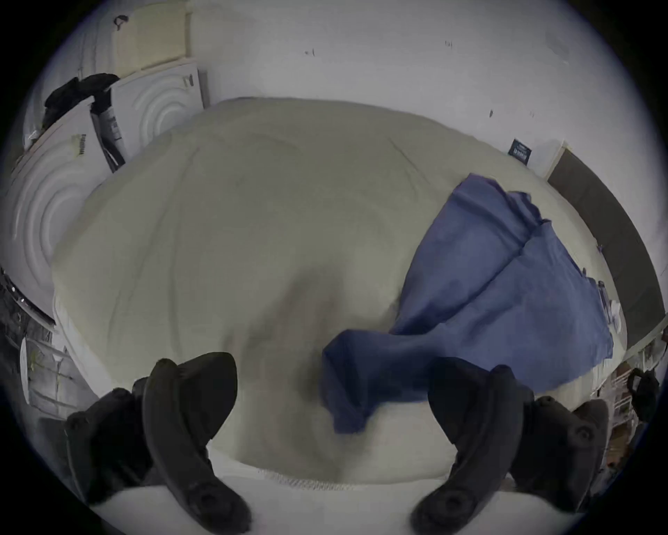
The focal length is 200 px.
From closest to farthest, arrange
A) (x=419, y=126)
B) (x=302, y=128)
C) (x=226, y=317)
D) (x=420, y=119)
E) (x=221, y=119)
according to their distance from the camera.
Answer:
(x=226, y=317)
(x=302, y=128)
(x=221, y=119)
(x=419, y=126)
(x=420, y=119)

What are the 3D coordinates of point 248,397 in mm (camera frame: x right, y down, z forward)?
(-62, 93, 115)

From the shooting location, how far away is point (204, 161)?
0.275 m

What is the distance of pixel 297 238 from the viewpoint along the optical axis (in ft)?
0.617

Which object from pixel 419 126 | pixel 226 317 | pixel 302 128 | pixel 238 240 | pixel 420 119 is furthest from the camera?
pixel 420 119

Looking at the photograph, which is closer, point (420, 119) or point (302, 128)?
point (302, 128)

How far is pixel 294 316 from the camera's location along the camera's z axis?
0.148 metres

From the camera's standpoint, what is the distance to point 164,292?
14.4cm

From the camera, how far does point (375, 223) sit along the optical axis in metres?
0.207

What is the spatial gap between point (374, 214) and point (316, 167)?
0.405ft

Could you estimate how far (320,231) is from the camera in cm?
19.4

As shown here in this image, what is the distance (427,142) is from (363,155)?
0.881 ft

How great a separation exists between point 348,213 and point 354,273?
76 millimetres

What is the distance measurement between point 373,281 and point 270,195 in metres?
0.159

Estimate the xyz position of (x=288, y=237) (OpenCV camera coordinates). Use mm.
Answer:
(-46, -30, 188)

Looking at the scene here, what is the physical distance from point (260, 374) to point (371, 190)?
0.776 feet

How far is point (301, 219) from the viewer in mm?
202

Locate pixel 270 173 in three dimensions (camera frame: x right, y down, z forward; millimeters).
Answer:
(-90, -133, 248)

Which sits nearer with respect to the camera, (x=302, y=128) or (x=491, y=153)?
(x=302, y=128)

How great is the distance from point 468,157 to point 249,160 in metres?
0.552

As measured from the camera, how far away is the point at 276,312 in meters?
0.148

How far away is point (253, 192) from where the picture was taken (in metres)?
0.225

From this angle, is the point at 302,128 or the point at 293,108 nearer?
the point at 302,128
